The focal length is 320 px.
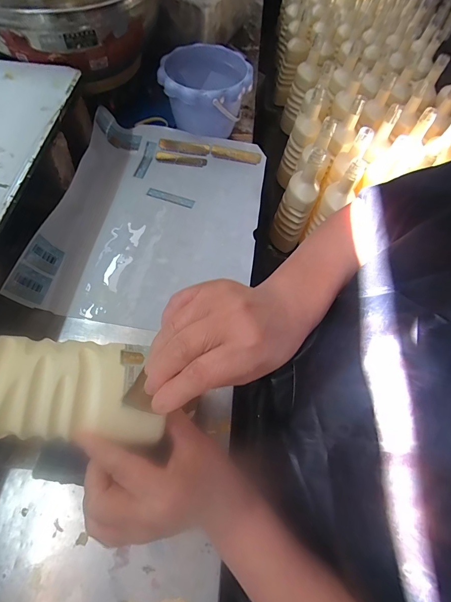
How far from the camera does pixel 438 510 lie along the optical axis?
19.1 centimetres

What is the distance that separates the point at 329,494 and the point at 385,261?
0.654ft

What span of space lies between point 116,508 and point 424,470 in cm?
21.3

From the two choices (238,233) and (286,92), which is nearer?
(238,233)

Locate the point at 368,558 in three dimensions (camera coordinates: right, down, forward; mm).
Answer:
(101, 182, 226)

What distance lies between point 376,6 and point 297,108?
0.647 m

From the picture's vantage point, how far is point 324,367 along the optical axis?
278 millimetres

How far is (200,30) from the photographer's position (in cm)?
63.0

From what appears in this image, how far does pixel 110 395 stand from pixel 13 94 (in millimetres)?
450

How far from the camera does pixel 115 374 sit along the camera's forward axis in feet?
0.868

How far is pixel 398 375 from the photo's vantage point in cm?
23.2

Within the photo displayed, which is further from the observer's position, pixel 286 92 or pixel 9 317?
pixel 286 92

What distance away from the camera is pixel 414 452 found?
215 mm

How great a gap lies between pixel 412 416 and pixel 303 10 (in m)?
1.213

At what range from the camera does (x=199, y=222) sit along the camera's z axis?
52.5 cm

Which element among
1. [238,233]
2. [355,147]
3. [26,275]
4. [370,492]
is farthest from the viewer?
[355,147]

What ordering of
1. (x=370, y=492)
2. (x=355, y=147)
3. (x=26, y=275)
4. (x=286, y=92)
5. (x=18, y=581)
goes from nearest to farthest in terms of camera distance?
(x=370, y=492)
(x=18, y=581)
(x=26, y=275)
(x=355, y=147)
(x=286, y=92)

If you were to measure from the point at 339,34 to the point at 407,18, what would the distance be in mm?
208

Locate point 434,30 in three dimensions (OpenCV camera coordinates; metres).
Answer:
(0.654, -0.849, 1.038)

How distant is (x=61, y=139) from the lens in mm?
437

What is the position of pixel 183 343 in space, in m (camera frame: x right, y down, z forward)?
(-0.028, 0.028, 0.214)

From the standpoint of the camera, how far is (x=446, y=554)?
18.2 centimetres
